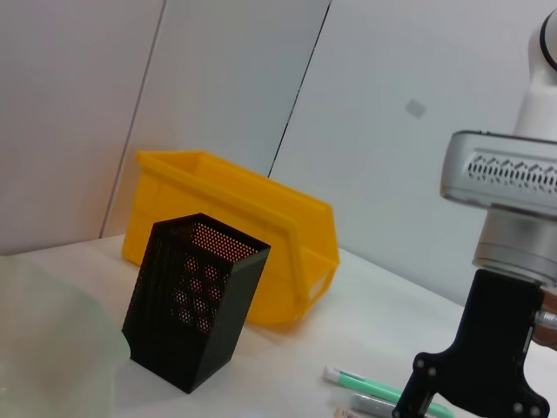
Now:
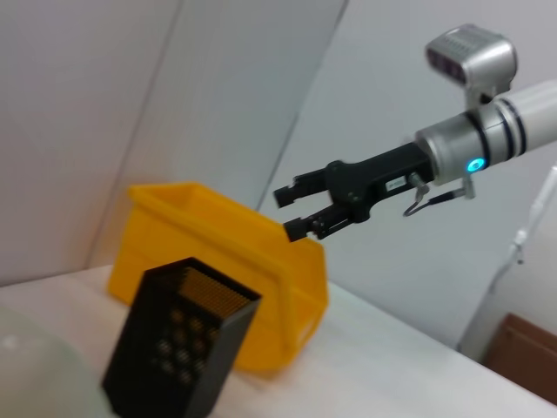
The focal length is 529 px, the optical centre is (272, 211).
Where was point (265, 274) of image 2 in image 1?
[274, 229]
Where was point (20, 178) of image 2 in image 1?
[30, 145]
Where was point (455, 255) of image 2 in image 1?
[465, 213]
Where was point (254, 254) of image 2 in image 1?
[262, 210]
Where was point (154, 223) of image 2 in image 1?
[163, 187]
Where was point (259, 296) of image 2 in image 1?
[269, 246]
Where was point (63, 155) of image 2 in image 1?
[70, 123]
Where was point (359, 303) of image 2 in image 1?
[372, 265]
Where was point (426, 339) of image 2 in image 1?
[439, 296]
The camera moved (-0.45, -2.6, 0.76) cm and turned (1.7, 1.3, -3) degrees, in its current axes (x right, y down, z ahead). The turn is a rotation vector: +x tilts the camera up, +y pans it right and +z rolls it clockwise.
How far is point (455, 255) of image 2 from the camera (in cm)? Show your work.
Same point in image 1: (465, 213)
Lens distortion: small
With the camera's turn undone = (465, 213) rotated by (-1.7, -1.3, 3) degrees = (451, 238)
Parallax in y = 238 - 255 = -17 px
Pixels from centre = 238 - 211 = 27 px
Depth = (focal length * move down - pixels from centre * move ahead) / parallax = (529 * (-2.6) - 27 * 0.76) / (-17) = (-1375.4 - 20.52) / (-17) = -1395.92 / (-17) = 82.1 cm
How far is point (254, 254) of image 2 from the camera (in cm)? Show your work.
Same point in image 1: (262, 210)
Lens distortion: small
With the camera's turn undone = (262, 210) rotated by (-1.7, -1.3, 3) degrees = (250, 225)
Parallax in y = 225 - 254 = -29 px
Pixels from centre = 225 - 211 = 14 px
Depth = (focal length * move down - pixels from centre * move ahead) / parallax = (529 * (-2.6) - 14 * 0.76) / (-29) = (-1375.4 - 10.64) / (-29) = -1386.04 / (-29) = 47.8 cm
